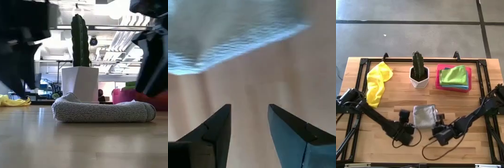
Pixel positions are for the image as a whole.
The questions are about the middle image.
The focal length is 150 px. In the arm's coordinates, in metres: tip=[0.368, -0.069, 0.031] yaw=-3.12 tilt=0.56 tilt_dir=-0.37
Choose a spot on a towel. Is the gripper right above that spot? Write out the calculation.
Towel: pixel (223, 32)
Spot straight below the gripper: (269, 100)
Offset right in the image ≈ -0.049 m
Offset up in the image ≈ 0.066 m
Image right, in the arm's axes = (cos(yaw), sin(yaw)) = (cos(-3.12), sin(-3.12)) = (-1.000, -0.022)
Image up, in the arm's axes = (-sin(yaw), cos(yaw)) = (0.022, -1.000)
Move = offset right * image right + offset up * image up = -0.049 * (-1.000, -0.022) + 0.066 * (0.022, -1.000) = (0.050, -0.065) m
New position = tip + move = (0.368, -0.069) + (0.050, -0.065) = (0.418, -0.134) m
Distance to move = sqrt(0.050^2 + (-0.065)^2) = 0.082 m
Lined up (within 0.02 m)? 0.082 >= 0.02, so no
